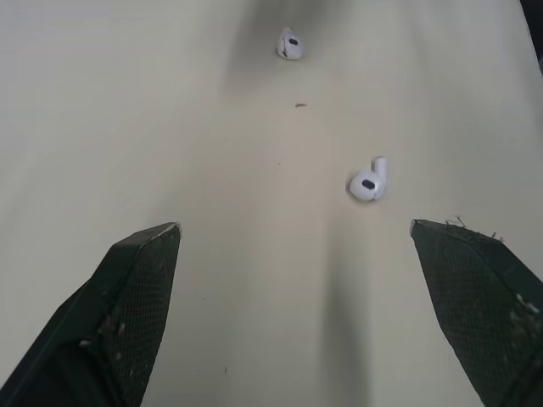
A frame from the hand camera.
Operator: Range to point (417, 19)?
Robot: 257mm
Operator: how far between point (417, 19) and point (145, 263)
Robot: 279mm
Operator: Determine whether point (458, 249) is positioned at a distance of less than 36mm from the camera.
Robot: nope
